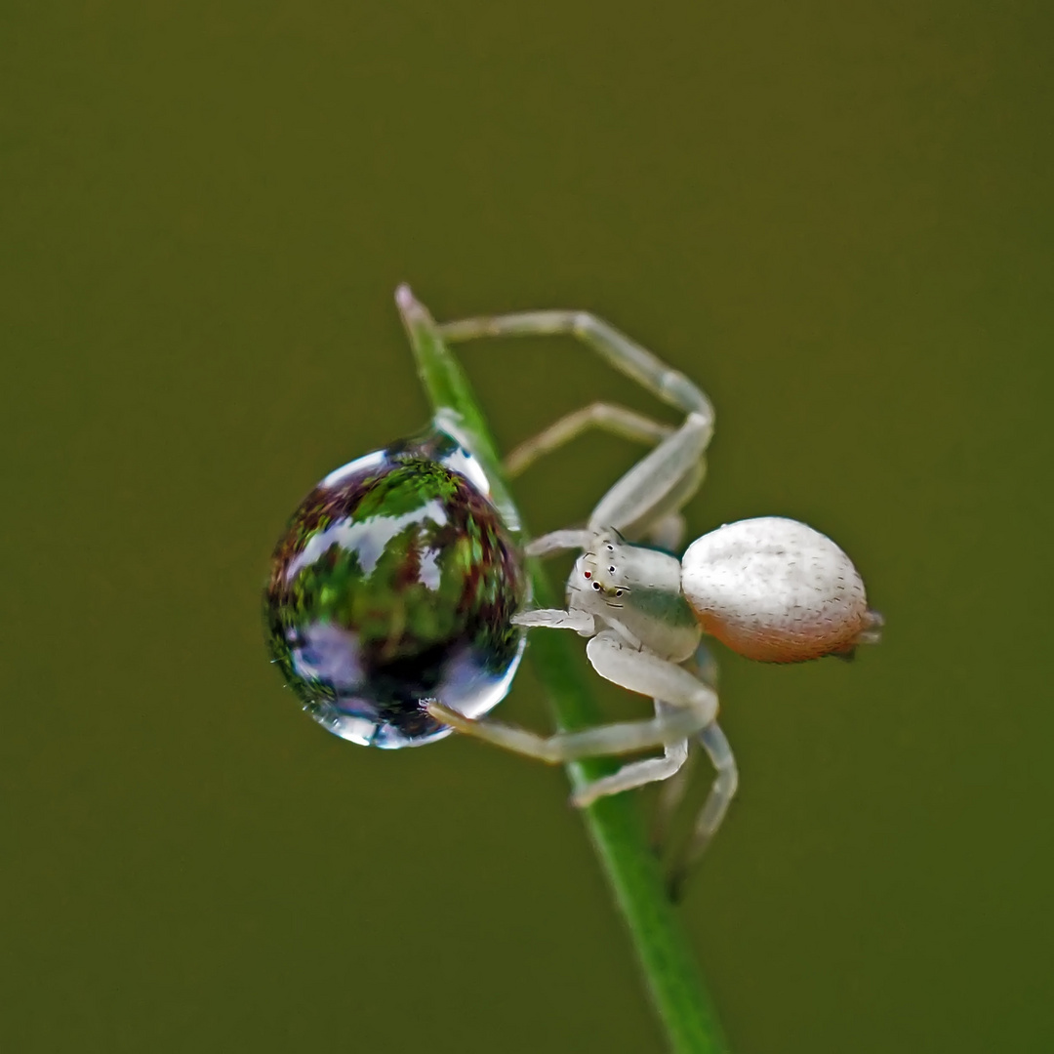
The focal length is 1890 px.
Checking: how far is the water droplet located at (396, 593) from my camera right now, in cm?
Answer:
about 3.0 cm
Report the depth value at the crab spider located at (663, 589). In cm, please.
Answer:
about 3.9 cm
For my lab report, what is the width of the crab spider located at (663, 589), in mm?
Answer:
about 9 mm
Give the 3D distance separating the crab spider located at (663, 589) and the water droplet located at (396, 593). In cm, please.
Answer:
about 1.0 cm
